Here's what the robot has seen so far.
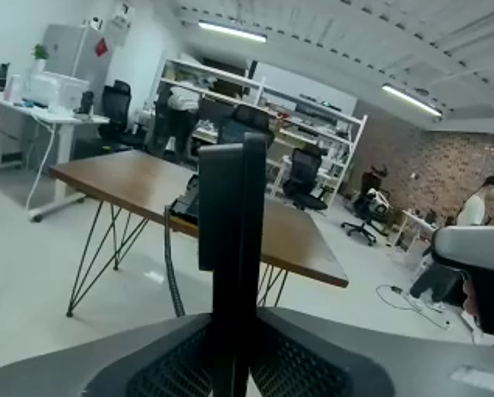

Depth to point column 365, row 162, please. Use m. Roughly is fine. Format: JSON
{"answer_m": 4.8}
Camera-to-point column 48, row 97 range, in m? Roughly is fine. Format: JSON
{"answer_m": 1.1}
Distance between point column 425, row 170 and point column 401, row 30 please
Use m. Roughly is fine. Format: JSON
{"answer_m": 2.7}
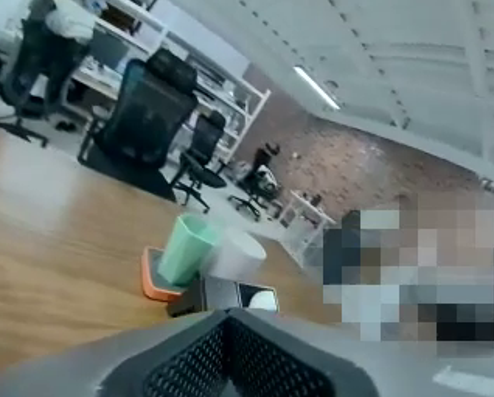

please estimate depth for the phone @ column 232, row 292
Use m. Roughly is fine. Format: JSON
{"answer_m": 0.3}
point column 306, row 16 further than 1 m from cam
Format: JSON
{"answer": true}
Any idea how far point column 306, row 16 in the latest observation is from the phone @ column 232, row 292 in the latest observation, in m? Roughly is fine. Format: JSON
{"answer_m": 3.4}
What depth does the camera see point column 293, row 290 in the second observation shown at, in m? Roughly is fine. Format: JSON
{"answer_m": 0.6}
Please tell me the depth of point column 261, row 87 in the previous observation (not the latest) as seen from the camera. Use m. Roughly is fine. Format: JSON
{"answer_m": 3.7}
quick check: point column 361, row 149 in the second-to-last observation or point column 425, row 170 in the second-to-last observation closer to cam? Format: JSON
{"answer": "point column 425, row 170 in the second-to-last observation"}
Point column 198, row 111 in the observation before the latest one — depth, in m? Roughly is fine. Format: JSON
{"answer_m": 2.3}
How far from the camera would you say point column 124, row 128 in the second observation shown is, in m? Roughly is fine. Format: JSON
{"answer_m": 1.2}
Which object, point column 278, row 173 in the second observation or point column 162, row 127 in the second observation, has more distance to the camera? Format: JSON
{"answer": "point column 278, row 173 in the second observation"}
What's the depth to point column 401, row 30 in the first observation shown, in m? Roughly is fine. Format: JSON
{"answer_m": 2.2}
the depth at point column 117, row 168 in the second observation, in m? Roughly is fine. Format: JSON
{"answer_m": 1.1}
